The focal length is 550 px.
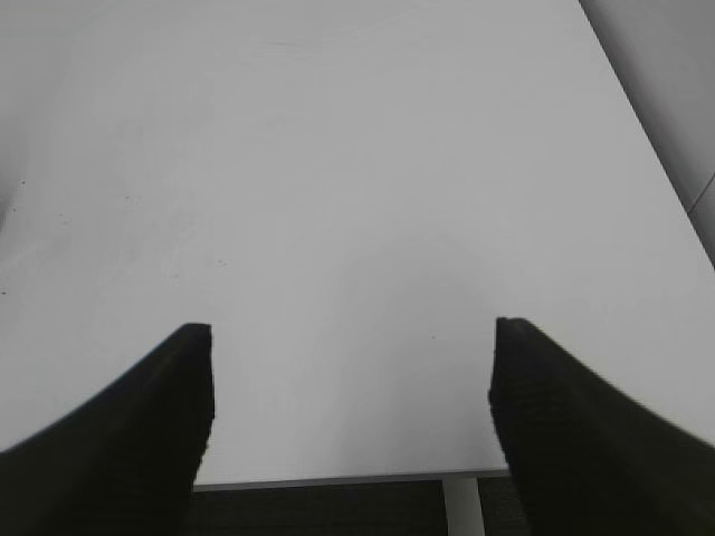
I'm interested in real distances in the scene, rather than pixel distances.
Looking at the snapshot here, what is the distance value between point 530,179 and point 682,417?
0.197 metres

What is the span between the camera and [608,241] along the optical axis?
401 mm

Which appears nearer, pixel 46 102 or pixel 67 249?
pixel 67 249

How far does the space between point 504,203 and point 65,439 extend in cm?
38.5

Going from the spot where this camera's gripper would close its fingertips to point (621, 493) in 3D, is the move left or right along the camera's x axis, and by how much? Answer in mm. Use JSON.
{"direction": "right", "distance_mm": 33}

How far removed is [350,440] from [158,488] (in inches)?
9.86

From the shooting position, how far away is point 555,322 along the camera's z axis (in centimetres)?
36.7

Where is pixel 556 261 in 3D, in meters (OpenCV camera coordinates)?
(0.140, 0.010, 0.393)

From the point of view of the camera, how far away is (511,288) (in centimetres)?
38.2

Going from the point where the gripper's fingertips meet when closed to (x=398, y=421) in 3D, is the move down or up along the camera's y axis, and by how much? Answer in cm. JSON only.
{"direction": "down", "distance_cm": 8.0}

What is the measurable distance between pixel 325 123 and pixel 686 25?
31.4cm

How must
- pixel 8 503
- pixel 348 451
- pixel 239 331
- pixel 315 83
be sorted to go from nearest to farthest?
pixel 8 503 → pixel 348 451 → pixel 239 331 → pixel 315 83

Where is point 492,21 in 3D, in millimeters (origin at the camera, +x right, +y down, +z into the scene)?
(134, -229, 560)

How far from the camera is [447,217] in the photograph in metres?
0.419

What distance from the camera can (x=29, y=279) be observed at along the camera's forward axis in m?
0.402

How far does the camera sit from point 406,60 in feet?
1.738

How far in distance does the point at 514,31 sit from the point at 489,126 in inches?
5.54

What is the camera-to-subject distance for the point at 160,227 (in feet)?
1.402

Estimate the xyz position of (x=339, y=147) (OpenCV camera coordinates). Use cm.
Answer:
(-1.8, -8.5, 46.6)

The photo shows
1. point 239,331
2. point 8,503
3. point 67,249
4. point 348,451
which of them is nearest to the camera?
point 8,503

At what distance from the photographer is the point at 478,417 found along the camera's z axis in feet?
1.095

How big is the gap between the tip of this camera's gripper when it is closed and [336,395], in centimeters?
23.3

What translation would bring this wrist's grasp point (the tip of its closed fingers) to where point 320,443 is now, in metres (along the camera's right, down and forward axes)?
(-0.023, 0.092, 0.207)

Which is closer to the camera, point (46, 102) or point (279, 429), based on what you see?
point (279, 429)

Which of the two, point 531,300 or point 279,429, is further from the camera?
point 531,300

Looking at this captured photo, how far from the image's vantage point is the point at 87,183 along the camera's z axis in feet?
1.510

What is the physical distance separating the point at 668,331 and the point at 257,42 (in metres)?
0.449
